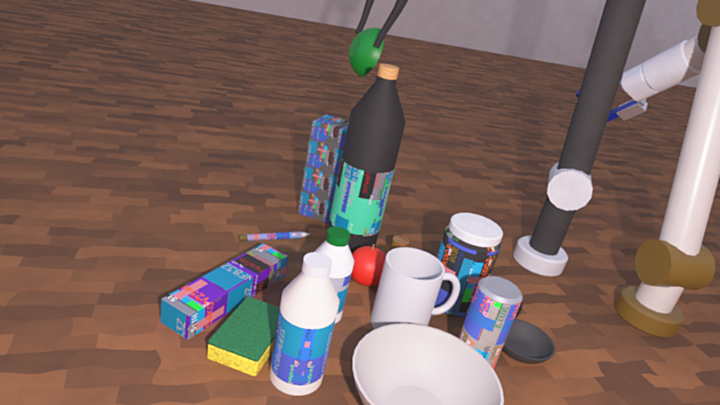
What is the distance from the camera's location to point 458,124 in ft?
5.84

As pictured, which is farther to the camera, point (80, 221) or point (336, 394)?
point (80, 221)

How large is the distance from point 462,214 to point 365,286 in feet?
0.61

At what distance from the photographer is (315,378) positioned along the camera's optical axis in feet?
1.89

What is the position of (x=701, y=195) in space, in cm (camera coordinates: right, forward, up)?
(51.5, 77.4, 1.0)

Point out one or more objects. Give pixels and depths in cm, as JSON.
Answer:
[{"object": "can", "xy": [491, 317], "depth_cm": 59.8}, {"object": "mug", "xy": [410, 292], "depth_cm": 65.5}, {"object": "bowl", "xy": [528, 343], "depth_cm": 73.6}, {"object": "bottle", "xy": [369, 160], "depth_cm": 78.9}]

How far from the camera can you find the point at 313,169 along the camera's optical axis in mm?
917

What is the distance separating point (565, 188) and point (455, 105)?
1212mm

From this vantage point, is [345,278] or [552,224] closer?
[345,278]

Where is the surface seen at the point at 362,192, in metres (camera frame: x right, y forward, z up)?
(0.003, 0.812, 0.016)

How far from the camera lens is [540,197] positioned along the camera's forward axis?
1.29 metres

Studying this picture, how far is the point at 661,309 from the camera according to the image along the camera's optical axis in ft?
2.71

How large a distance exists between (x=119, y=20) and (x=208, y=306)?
2.02 metres

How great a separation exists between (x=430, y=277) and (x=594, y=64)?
1.407ft

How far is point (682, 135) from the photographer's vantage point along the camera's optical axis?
2405mm

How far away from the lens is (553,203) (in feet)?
2.90

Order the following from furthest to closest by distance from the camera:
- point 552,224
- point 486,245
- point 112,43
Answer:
point 112,43 > point 552,224 > point 486,245

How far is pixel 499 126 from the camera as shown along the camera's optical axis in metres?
1.86
